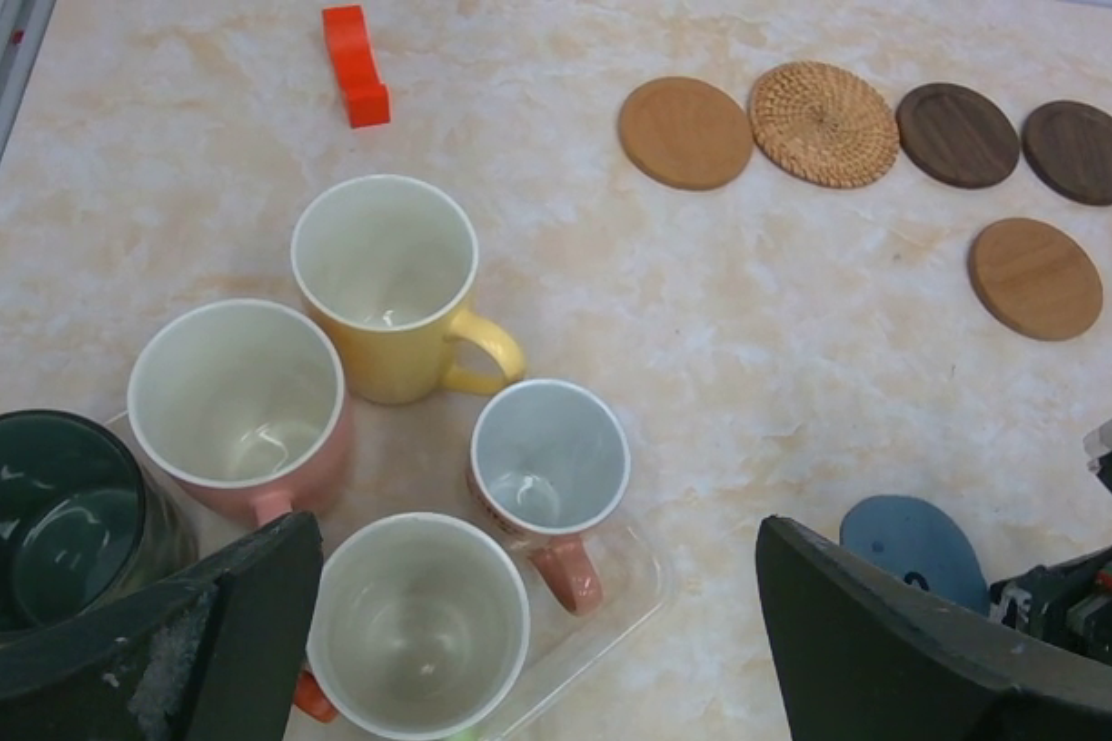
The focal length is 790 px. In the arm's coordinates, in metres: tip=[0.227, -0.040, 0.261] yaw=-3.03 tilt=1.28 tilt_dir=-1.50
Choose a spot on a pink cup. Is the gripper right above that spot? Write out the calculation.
Pink cup: at (238, 405)
Spot straight below the gripper: (472, 672)
Gap right in the picture ≈ -0.116 m
Gap up in the picture ≈ 0.123 m
Picture right, in the arm's axes = (cos(yaw), sin(yaw)) = (cos(-3.03), sin(-3.03)) = (-0.994, -0.111)
Picture up, in the arm's axes = (-sin(yaw), cos(yaw)) = (0.111, -0.994)
Move = gap right × picture right + gap up × picture up = -0.116 × (-0.994, -0.111) + 0.123 × (0.111, -0.994) = (0.129, -0.109) m
Target = tip + move = (0.227, -0.040) + (0.129, -0.109) = (0.356, -0.149) m
Length of the move = √(0.129² + (-0.109)²) = 0.169 m
Lined up (within 0.02 m)? 0.169 ≥ 0.02, so no
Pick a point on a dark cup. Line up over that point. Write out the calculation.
Dark cup: at (24, 518)
Spot straight below the gripper: (472, 672)
Gap right in the picture ≈ -0.203 m
Gap up in the picture ≈ 0.064 m
Picture right, in the arm's axes = (cos(yaw), sin(yaw)) = (cos(-3.03), sin(-3.03)) = (-0.994, -0.111)
Picture up, in the arm's axes = (-sin(yaw), cos(yaw)) = (0.111, -0.994)
Move = gap right × picture right + gap up × picture up = -0.203 × (-0.994, -0.111) + 0.064 × (0.111, -0.994) = (0.209, -0.041) m
Target = tip + move = (0.227, -0.040) + (0.209, -0.041) = (0.436, -0.081) m
Length of the move = √(0.209² + (-0.041)²) = 0.213 m
Lined up already (within 0.02 m)? 0.213 ≥ 0.02, so no
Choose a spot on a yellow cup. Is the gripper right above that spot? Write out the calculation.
Yellow cup: at (387, 273)
Spot straight below the gripper: (472, 672)
Gap right in the picture ≈ -0.050 m
Gap up in the picture ≈ 0.199 m
Picture right, in the arm's axes = (cos(yaw), sin(yaw)) = (cos(-3.03), sin(-3.03)) = (-0.994, -0.111)
Picture up, in the arm's axes = (-sin(yaw), cos(yaw)) = (0.111, -0.994)
Move = gap right × picture right + gap up × picture up = -0.050 × (-0.994, -0.111) + 0.199 × (0.111, -0.994) = (0.072, -0.192) m
Target = tip + move = (0.227, -0.040) + (0.072, -0.192) = (0.299, -0.232) m
Length of the move = √(0.072² + (-0.192)²) = 0.205 m
Lined up (within 0.02 m)? 0.205 ≥ 0.02, so no
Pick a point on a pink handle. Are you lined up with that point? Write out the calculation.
Pink handle: at (571, 576)
Spot straight below the gripper: (472, 672)
Gap right in the picture ≈ 0.039 m
Gap up in the picture ≈ 0.036 m
Picture right, in the arm's axes = (cos(yaw), sin(yaw)) = (cos(-3.03), sin(-3.03)) = (-0.994, -0.111)
Picture up, in the arm's axes = (-sin(yaw), cos(yaw)) = (0.111, -0.994)
Move = gap right × picture right + gap up × picture up = 0.039 × (-0.994, -0.111) + 0.036 × (0.111, -0.994) = (-0.035, -0.040) m
Target = tip + move = (0.227, -0.040) + (-0.035, -0.040) = (0.192, -0.080) m
Length of the move = √((-0.035)² + (-0.040)²) = 0.053 m
Lined up (within 0.02 m)? 0.053 ≥ 0.02, so no
